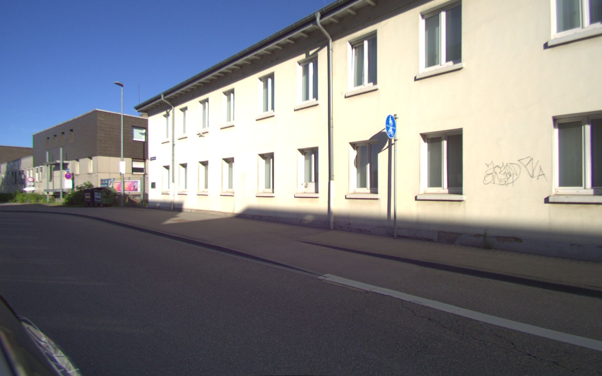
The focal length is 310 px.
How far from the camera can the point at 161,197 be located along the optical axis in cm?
1900

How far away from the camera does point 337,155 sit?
32.0 ft

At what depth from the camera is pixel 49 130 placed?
107ft

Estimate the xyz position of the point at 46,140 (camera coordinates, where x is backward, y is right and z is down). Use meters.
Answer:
(-33.47, -26.69, -4.86)

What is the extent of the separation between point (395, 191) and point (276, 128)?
17.7ft

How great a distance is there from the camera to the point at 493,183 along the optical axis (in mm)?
6868

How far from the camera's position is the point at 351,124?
31.0 feet

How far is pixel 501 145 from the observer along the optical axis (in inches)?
265

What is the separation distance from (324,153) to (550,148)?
570cm

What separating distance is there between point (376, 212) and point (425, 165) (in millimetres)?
1803

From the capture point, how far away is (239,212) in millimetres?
13392

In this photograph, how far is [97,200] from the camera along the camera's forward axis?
75.0 ft

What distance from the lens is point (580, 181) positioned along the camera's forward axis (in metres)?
6.17

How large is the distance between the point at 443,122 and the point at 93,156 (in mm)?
27017

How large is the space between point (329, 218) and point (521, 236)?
5.05m

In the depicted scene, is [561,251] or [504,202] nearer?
[561,251]

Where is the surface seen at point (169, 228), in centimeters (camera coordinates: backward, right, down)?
(-1094, -444, 141)

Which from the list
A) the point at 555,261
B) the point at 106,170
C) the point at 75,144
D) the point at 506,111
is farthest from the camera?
the point at 75,144

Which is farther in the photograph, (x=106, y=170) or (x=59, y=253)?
(x=106, y=170)

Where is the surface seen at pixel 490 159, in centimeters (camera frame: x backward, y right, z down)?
(-688, 426, -58)

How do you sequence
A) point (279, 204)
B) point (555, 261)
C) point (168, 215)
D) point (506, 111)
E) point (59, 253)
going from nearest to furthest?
1. point (555, 261)
2. point (506, 111)
3. point (59, 253)
4. point (279, 204)
5. point (168, 215)

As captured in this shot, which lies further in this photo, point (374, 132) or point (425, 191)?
point (374, 132)

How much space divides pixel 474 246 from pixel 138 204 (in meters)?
23.1
